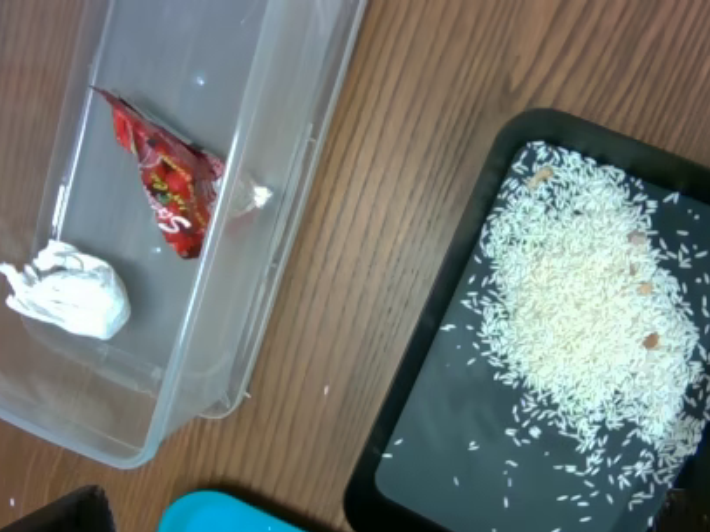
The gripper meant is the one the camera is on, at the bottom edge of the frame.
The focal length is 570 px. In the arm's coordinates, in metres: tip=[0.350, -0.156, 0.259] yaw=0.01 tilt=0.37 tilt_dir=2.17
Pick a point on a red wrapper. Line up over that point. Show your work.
Red wrapper: pixel (182, 168)
Where the gripper would land: (473, 315)
Gap right in the picture ≈ -0.176 m
Gap up in the picture ≈ 0.090 m
Picture right, in the arm's axes = (cos(yaw), sin(yaw)) = (cos(0.01), sin(0.01)) = (1.000, 0.010)
Picture up, in the arm's axes = (-sin(yaw), cos(yaw)) = (-0.010, 1.000)
Move = gap right × picture right + gap up × picture up = -0.176 × (1.000, 0.010) + 0.090 × (-0.010, 1.000) = (-0.177, 0.088) m
Target = tip + move = (0.350, -0.156) + (-0.177, 0.088) = (0.173, -0.068) m
Distance to move = √((-0.177)² + 0.088²) = 0.198 m
Lined up to begin with (within 0.02 m)? 0.198 ≥ 0.02, so no
